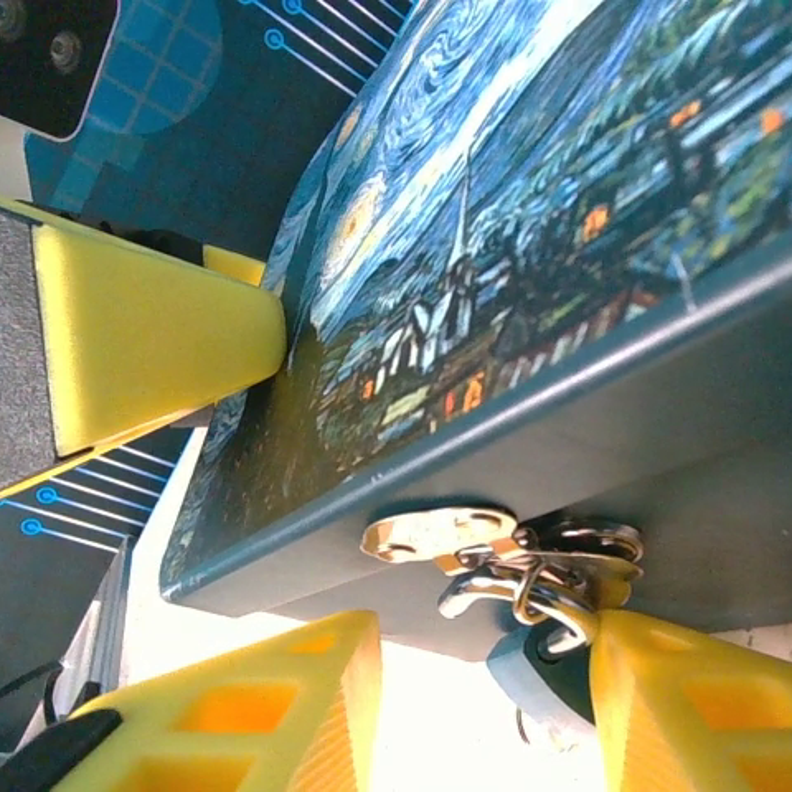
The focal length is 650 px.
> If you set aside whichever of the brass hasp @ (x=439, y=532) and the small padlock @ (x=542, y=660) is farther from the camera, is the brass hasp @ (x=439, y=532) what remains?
Yes
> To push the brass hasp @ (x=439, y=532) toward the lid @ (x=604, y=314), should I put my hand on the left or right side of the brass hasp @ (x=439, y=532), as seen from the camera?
Left
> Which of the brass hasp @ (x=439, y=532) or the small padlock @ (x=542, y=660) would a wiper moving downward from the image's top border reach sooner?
The brass hasp
